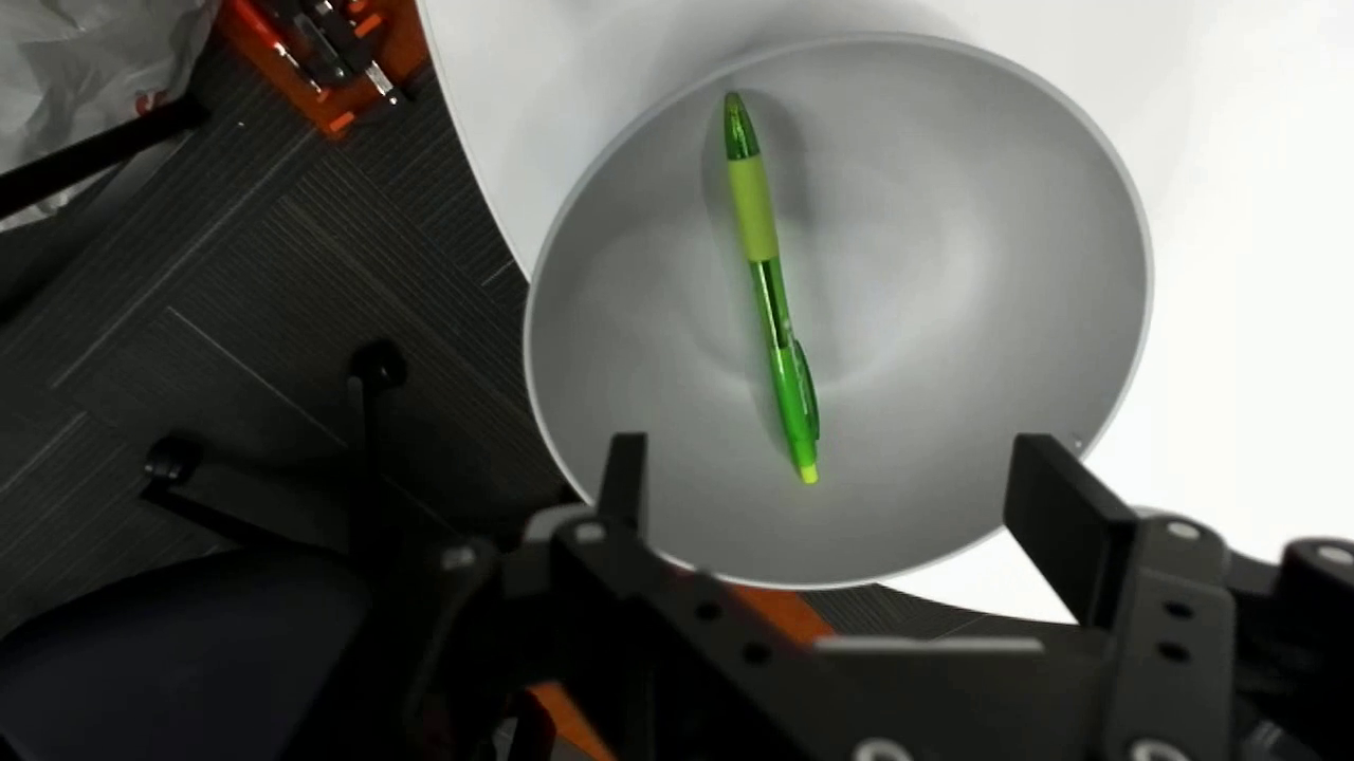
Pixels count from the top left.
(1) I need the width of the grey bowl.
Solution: 16.5 cm.
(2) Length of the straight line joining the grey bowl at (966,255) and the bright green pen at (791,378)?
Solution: 7.0 cm.
